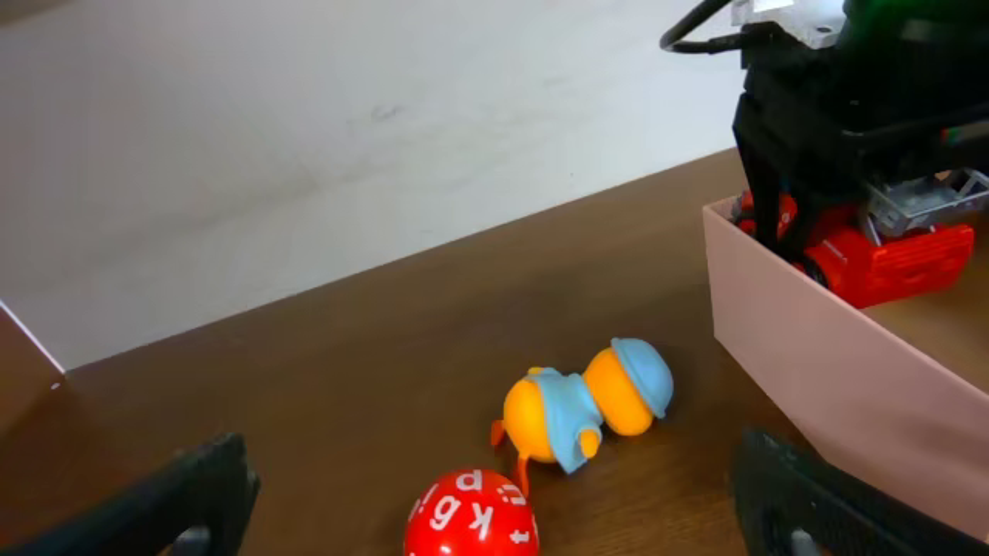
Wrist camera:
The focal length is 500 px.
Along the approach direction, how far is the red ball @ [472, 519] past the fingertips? About 0.075 m.
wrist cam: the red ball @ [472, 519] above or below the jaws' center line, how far Down by 0.113 m.
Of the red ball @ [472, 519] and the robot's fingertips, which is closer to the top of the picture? The robot's fingertips.
